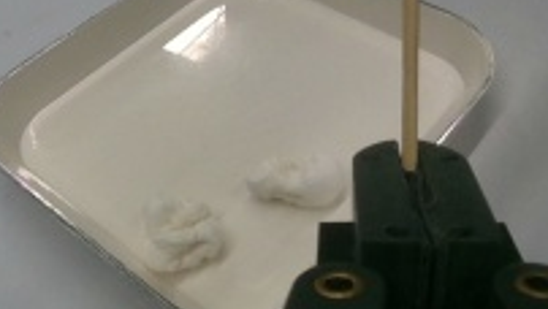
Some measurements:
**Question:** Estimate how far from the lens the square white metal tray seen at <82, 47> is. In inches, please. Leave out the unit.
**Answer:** 9.8

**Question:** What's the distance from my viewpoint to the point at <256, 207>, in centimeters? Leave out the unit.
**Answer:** 20.3

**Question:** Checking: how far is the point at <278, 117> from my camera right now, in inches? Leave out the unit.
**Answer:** 8.9

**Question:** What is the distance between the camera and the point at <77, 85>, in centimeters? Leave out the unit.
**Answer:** 25.0

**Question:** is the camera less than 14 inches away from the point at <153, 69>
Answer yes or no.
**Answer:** yes

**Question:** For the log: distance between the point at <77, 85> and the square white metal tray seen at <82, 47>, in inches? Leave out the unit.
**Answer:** 0.6

